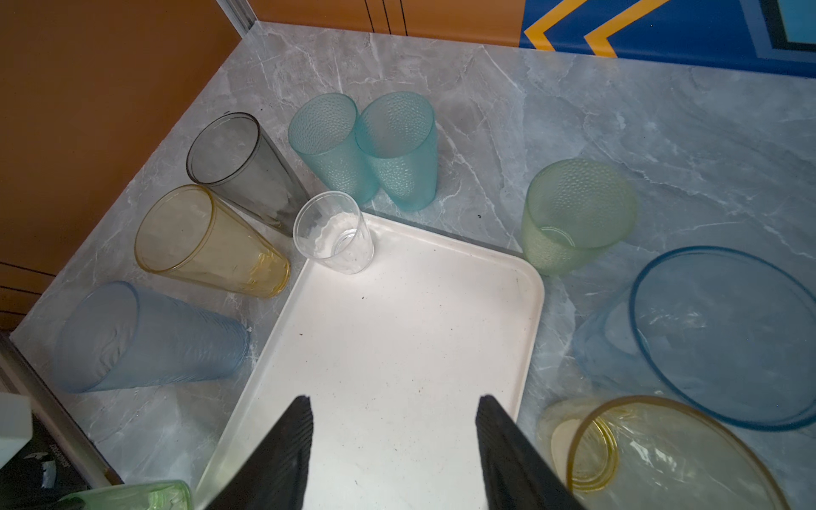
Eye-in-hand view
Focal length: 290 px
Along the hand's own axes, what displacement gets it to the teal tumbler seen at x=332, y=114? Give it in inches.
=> It's 2.7 in left, 2.6 in up and 11.2 in forward.
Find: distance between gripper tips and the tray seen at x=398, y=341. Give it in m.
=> It measures 0.222 m.
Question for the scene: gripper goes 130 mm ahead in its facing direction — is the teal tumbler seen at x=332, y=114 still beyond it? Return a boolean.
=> True
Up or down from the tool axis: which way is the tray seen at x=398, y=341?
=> In the tool frame, pointing straight at the tray seen at x=398, y=341 requires the gripper to move down.
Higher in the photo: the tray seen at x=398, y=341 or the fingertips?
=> In the photo, the tray seen at x=398, y=341 appears higher than the fingertips.
